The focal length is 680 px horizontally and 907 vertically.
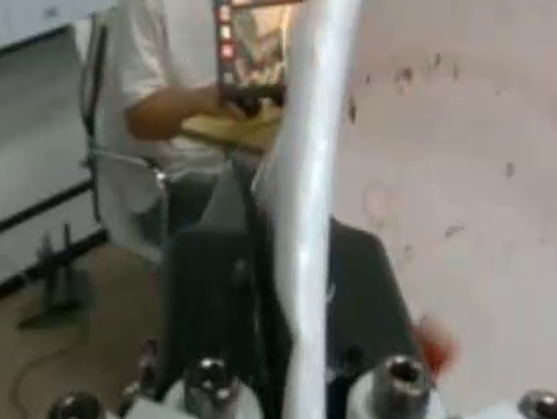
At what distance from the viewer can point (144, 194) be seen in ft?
6.33

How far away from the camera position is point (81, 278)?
3.11 metres

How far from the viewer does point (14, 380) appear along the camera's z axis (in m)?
2.49

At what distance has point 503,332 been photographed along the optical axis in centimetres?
21.5

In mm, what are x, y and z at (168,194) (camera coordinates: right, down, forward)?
(-298, -31, 1807)

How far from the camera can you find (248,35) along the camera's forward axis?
1.29 meters

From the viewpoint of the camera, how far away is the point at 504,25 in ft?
0.70

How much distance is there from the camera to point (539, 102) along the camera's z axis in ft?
0.73

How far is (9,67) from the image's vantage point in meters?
2.81

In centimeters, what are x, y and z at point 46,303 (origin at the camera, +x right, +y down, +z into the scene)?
(-101.0, 30.5, 286.5)

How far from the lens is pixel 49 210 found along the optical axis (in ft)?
9.96
